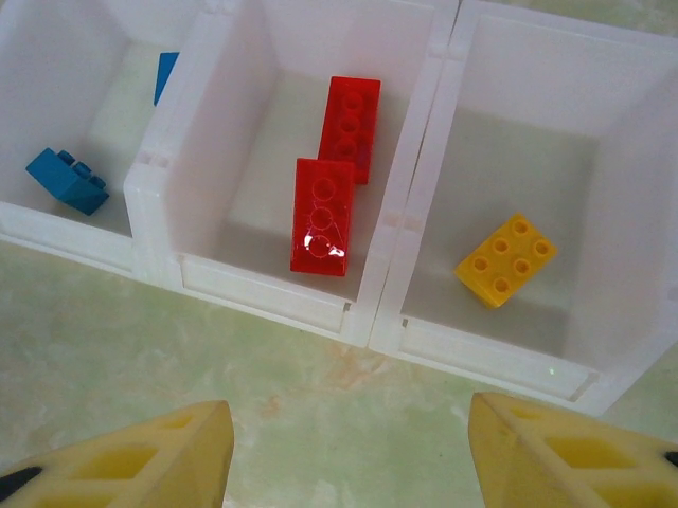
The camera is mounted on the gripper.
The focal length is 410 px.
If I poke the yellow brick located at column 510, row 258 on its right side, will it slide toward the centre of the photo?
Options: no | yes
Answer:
yes
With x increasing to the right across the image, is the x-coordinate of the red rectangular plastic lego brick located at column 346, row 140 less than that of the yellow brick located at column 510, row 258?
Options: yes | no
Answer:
yes
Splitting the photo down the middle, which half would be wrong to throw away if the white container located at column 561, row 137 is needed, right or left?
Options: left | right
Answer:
right
